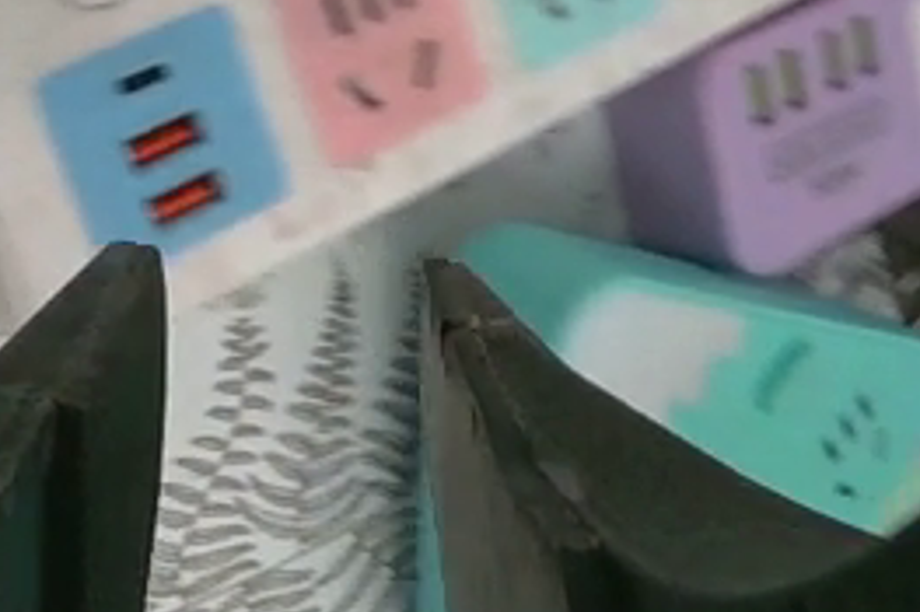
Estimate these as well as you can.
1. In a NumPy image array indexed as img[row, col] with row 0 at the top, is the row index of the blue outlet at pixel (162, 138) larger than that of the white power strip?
yes
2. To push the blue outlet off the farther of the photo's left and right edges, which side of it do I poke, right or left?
left
